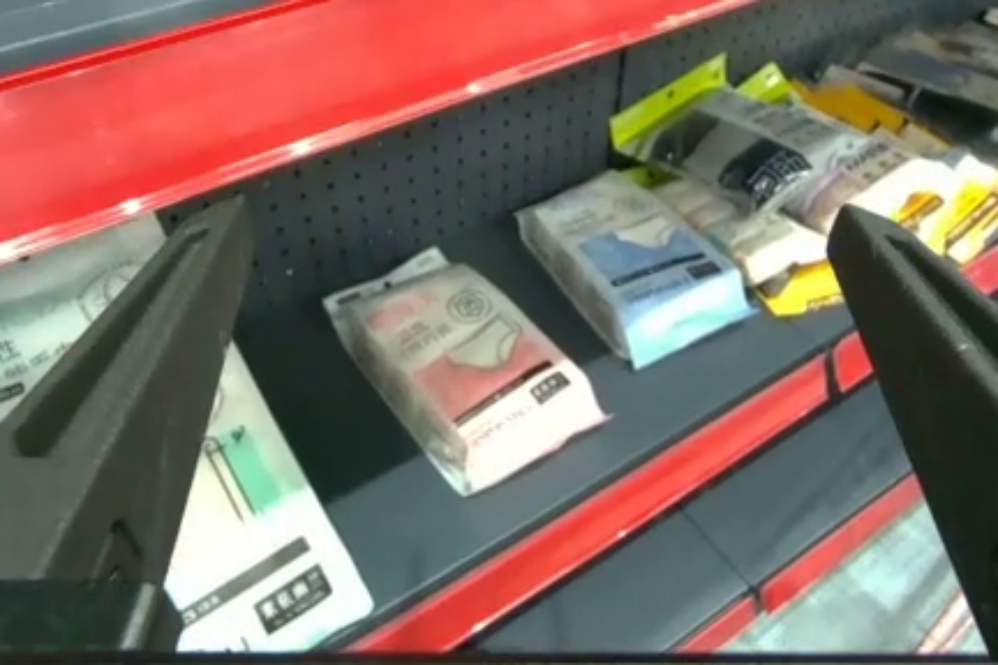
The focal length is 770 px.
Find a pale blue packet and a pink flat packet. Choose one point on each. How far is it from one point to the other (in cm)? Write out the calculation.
Pale blue packet: at (641, 273), depth: about 64.7 cm
Pink flat packet: at (470, 377), depth: about 58.1 cm
Gap across the image: about 16.3 cm
Depth gap = 64.7 - 58.1 = 6.6 cm
Straight-line distance = sqrt(gap across the image^2 + depth gap^2) = sqrt(16.3^2 + 6.6^2) = 17.6 cm
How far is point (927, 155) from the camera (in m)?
0.757
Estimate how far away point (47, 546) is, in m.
0.071
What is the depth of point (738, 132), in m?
0.734
